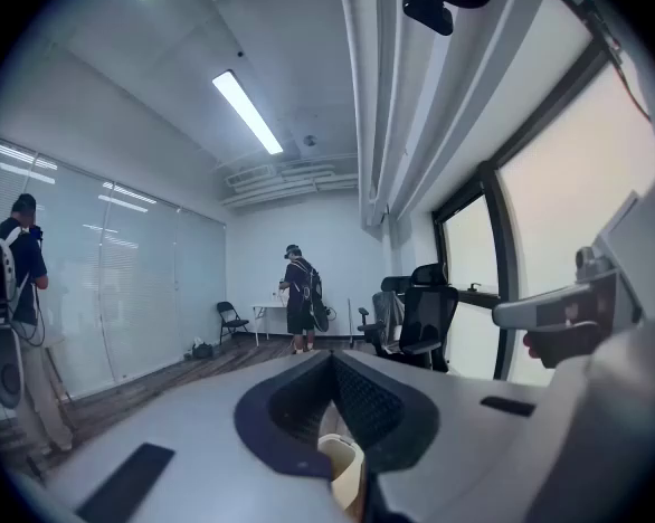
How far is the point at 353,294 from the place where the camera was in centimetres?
286.2

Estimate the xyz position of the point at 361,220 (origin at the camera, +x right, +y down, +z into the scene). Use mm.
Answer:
(523, -629, 2524)

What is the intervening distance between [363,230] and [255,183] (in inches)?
82.83

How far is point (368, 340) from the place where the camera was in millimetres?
1834

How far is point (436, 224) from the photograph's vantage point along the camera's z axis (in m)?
1.64

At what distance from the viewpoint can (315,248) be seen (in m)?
3.03

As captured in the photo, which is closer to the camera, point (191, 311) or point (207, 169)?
point (191, 311)

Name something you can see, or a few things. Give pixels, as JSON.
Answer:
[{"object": "bin", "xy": [344, 468]}]

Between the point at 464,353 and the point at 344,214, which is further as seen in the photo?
the point at 344,214

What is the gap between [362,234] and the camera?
2920mm

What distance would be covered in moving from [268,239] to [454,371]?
348.0 centimetres

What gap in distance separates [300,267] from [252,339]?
196.3 centimetres

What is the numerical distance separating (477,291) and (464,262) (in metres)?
0.31

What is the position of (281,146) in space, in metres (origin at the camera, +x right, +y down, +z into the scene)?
(-0.584, -1.449, 1.858)

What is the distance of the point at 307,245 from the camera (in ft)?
10.04

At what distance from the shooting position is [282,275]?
3.08 m

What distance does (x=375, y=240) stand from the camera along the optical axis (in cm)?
287.5
